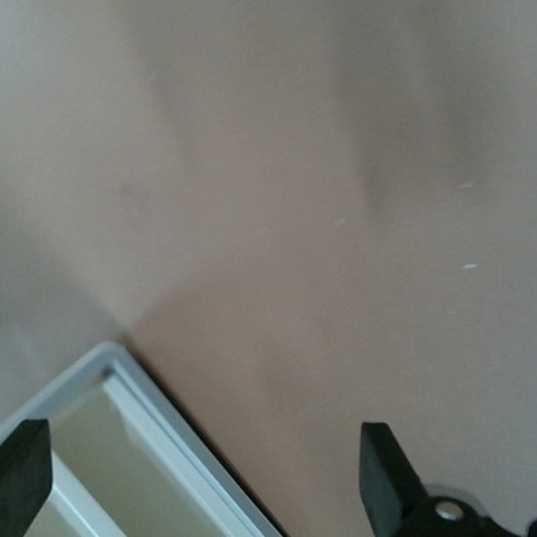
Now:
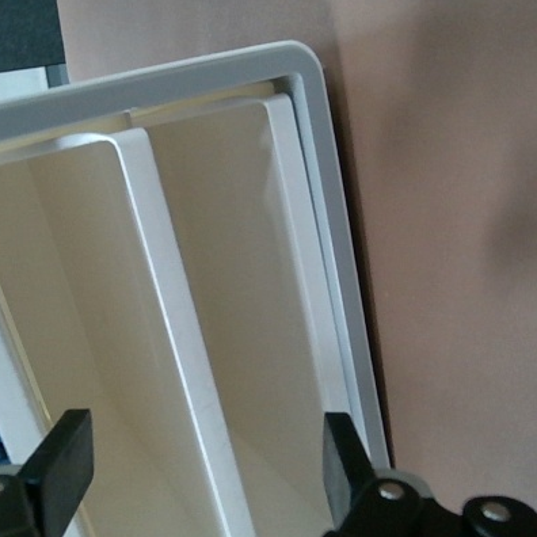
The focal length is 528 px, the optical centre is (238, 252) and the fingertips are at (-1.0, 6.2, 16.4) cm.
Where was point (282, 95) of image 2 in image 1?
[110, 376]
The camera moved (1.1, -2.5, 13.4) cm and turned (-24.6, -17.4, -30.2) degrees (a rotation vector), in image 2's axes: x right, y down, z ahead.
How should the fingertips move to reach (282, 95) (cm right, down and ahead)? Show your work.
Same point in image 1: (110, 376)
Lens distortion: small, but the point shifts too little to triangulate reliably
Estimated depth ~ 21.5 cm
Right of the camera = (x - centre x) * depth / focal length = (282 - 238) * 21.5 / 528 = 1.8 cm
Down from the camera = (y - centre y) * depth / focal length = (95 - 252) * 21.5 / 528 = -6.4 cm
Offset = (right, down, depth) - fingertips = (1.8, -6.4, 21.5) - (-1.0, 6.2, 16.4) = (2.8, -12.6, 5.1) cm
Between the fingers? no
